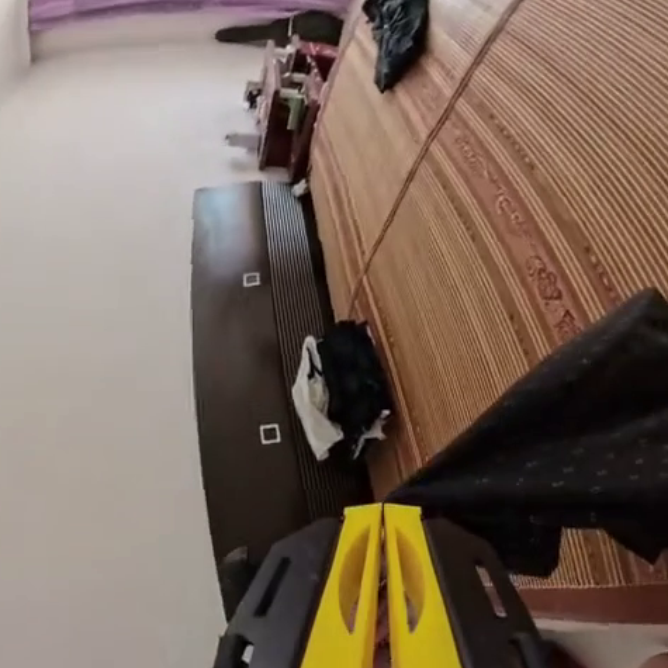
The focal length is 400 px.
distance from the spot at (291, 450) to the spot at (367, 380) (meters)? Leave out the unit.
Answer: 0.68
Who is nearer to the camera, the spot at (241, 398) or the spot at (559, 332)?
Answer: spot at (559, 332)
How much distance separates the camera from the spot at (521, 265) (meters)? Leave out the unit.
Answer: 0.61
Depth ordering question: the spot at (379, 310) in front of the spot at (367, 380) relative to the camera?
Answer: No.
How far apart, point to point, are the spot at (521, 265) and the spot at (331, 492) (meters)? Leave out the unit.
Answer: 1.19
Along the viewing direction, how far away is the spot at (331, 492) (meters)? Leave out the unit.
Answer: 1.48
